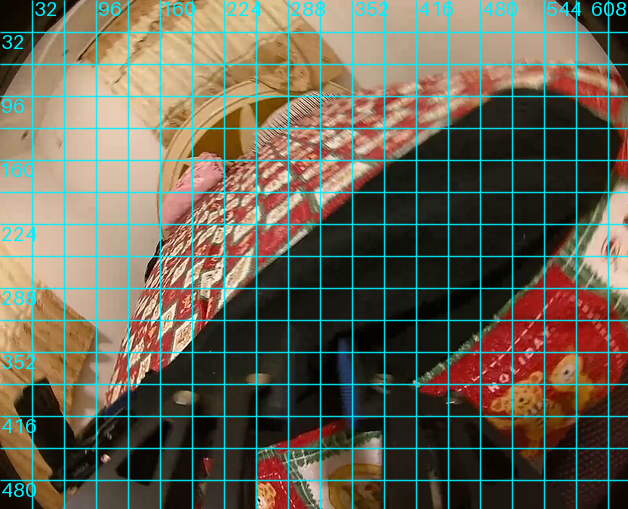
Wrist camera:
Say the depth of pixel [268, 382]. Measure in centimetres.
7
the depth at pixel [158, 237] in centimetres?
180
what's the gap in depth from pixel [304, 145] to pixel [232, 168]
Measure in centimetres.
85
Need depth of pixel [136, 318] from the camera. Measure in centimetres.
69
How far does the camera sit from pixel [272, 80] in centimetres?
130
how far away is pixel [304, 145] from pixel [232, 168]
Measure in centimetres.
106
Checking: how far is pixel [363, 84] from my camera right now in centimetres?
141
